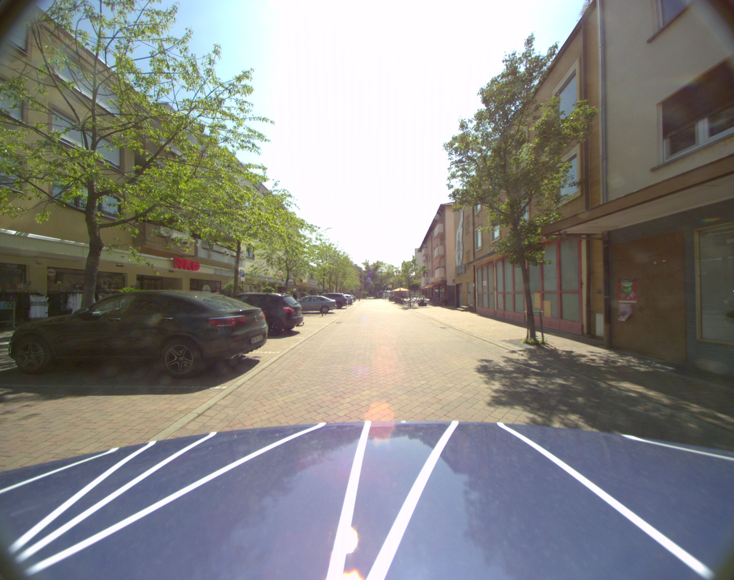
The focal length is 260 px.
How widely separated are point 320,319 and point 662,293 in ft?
48.6

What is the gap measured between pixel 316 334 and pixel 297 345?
236 centimetres

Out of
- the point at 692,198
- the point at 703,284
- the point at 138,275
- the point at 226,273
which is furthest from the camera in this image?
the point at 226,273

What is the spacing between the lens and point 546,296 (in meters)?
10.4

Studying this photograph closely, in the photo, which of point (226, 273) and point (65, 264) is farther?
point (226, 273)

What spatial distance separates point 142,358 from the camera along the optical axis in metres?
4.65

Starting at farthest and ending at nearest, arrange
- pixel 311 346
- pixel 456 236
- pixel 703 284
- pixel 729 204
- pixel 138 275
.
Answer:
pixel 456 236 > pixel 138 275 > pixel 311 346 > pixel 703 284 > pixel 729 204

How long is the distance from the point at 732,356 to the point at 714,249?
2.00 meters

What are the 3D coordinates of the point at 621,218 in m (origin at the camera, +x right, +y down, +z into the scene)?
(4.74, -1.38, 4.82)

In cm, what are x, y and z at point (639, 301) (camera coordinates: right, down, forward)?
(615, 20, 585)

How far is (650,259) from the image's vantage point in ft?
18.5

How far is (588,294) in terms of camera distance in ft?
26.1

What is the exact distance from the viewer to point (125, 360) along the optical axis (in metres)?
4.62

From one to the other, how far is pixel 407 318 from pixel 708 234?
13543mm

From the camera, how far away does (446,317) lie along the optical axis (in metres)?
17.3

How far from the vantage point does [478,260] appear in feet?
63.0

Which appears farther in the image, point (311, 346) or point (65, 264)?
point (65, 264)

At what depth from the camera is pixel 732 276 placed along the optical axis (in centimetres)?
483

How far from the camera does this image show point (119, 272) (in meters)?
13.5

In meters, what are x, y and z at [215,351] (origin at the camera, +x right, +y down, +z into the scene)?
(-2.71, 1.04, 4.59)

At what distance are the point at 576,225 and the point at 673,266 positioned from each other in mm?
1869

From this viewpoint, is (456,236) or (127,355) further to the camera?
(456,236)

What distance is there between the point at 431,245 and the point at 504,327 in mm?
35733
